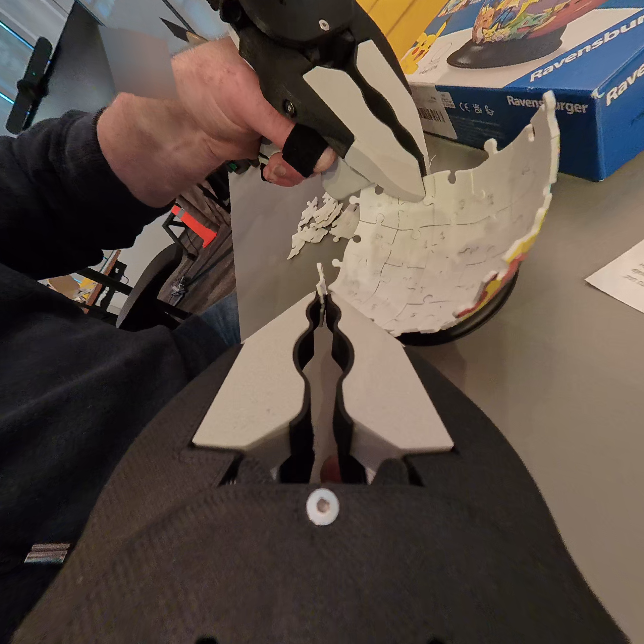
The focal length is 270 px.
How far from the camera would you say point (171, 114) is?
0.20m

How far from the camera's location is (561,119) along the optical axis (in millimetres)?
122

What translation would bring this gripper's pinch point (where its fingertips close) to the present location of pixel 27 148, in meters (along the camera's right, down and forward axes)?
(-0.280, -0.150, 0.104)

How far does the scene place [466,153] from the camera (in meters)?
0.20

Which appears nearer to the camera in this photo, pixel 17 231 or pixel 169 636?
pixel 169 636

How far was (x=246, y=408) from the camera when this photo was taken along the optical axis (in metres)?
0.07

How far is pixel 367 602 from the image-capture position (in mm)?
39

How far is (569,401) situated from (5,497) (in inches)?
11.28

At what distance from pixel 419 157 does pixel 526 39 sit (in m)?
0.07

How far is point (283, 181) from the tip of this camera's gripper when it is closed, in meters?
0.11

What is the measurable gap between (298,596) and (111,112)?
325 millimetres

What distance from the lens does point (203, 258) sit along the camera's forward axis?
331.2cm

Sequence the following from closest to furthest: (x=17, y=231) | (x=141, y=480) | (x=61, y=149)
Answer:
(x=141, y=480)
(x=61, y=149)
(x=17, y=231)

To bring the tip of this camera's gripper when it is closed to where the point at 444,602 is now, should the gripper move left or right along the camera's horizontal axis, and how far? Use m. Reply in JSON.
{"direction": "right", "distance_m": 0.017}

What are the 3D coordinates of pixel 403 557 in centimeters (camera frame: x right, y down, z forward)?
(1.3, 3.8, 4.4)

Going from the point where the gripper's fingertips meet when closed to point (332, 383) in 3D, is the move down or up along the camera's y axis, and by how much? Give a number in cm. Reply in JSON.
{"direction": "down", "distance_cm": 5.9}

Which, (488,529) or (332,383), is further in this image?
(332,383)

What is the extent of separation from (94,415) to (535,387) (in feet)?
0.89

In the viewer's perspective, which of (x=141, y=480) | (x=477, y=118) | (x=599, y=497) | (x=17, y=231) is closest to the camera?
(x=141, y=480)

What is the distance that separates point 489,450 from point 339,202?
11.16 inches

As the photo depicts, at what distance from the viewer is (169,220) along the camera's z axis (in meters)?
3.43

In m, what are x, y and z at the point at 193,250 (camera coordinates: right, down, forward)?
(-1.766, -0.988, 3.709)

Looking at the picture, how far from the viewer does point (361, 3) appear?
0.811ft

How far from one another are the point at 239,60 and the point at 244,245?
306mm

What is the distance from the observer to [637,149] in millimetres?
122

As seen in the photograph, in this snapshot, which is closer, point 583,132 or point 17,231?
point 583,132

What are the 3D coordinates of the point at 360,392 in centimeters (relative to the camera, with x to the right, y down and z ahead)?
(1.1, 2.0, 7.8)
